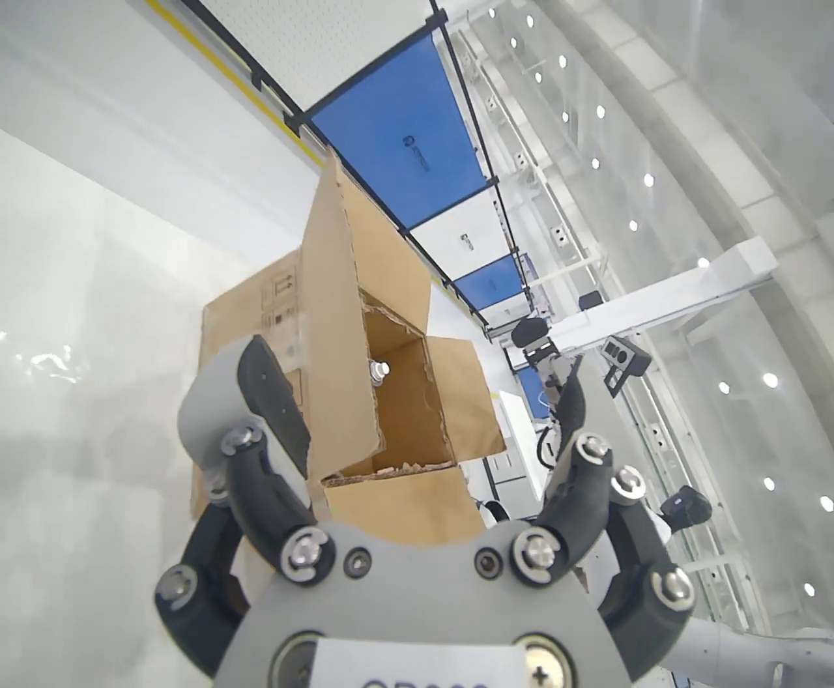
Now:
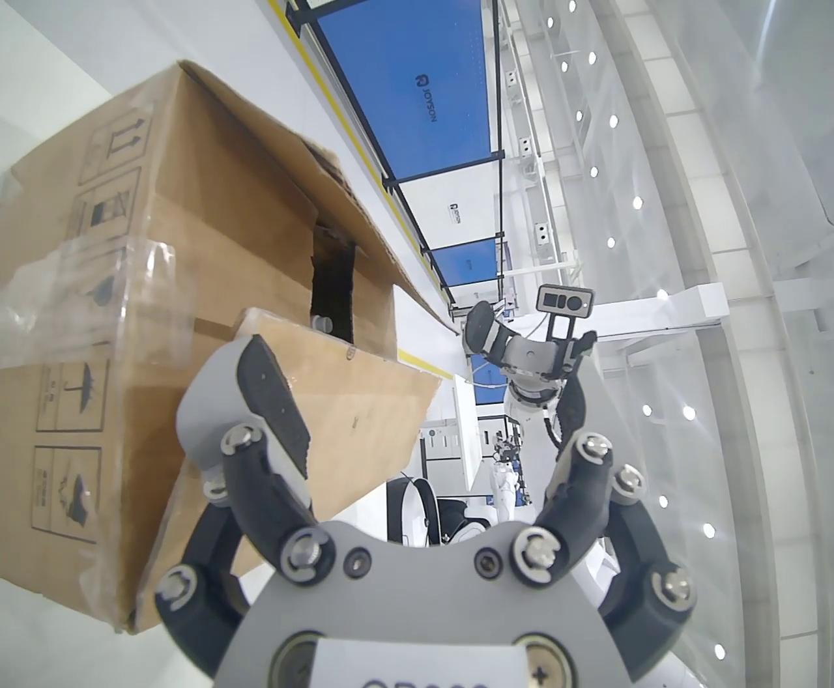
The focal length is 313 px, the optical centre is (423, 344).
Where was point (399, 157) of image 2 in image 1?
[405, 208]
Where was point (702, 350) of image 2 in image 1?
[762, 310]
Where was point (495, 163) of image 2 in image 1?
[491, 188]
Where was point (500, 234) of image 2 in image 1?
[515, 250]
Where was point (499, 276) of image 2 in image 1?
[525, 288]
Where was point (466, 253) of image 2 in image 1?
[487, 274]
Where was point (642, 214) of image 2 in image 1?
[657, 190]
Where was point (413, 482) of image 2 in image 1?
[484, 505]
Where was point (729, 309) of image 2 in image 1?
[777, 260]
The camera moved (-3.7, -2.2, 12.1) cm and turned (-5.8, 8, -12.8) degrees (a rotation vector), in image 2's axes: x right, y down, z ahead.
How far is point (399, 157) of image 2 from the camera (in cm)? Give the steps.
Same point in image 1: (405, 208)
Lens distortion: small
With the camera's turn undone = (405, 208) rotated by (5.8, -8, 12.8) degrees = (395, 161)
Disparity in x = 395 - 399 = -4 px, too small to triangulate
Depth: about 268.0 cm
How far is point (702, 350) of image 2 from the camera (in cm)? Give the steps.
Same point in image 1: (762, 310)
Lens distortion: too large to triangulate
Depth: about 582.0 cm
